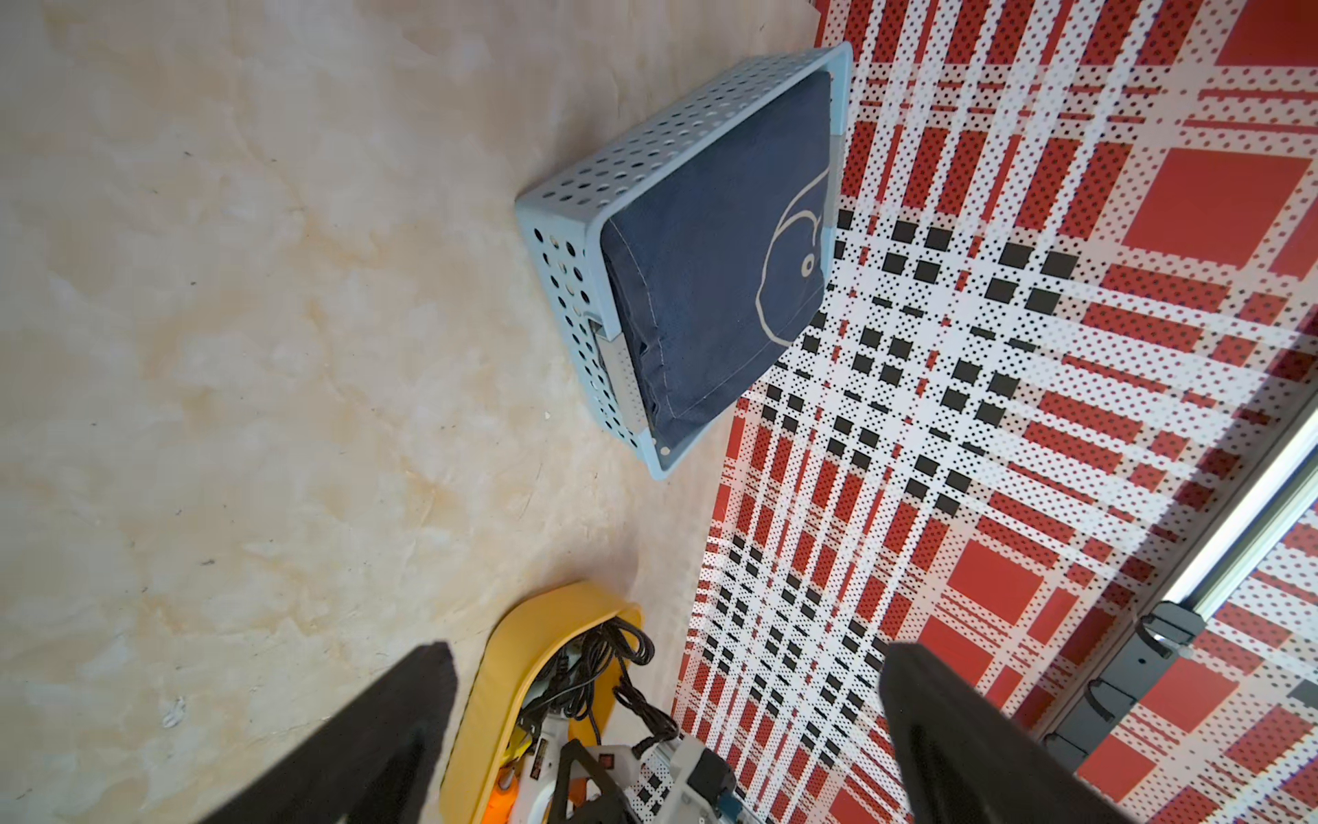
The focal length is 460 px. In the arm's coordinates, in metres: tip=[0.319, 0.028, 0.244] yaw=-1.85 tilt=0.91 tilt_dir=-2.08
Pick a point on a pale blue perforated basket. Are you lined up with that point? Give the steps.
Pale blue perforated basket: at (565, 210)
Where the gripper would land if it went straight down: (269, 326)
Error right in the image ≈ 0.133 m
Error up in the image ≈ 0.028 m
Image right, in the arm's axes = (cos(yaw), sin(yaw)) = (cos(-1.85), sin(-1.85)) = (-0.276, -0.961)
Image up, in the arm's axes = (-sin(yaw), cos(yaw)) = (0.961, -0.276)
Move = error right × image right + error up × image up = 0.133 × (-0.276, -0.961) + 0.028 × (0.961, -0.276) = (-0.010, -0.136) m
New position = tip + move = (0.319, 0.028) + (-0.010, -0.136) = (0.309, -0.108) m
Length of the move = √((-0.010)² + (-0.136)²) = 0.136 m
Lined up (within 0.02 m)? 0.136 ≥ 0.02, so no
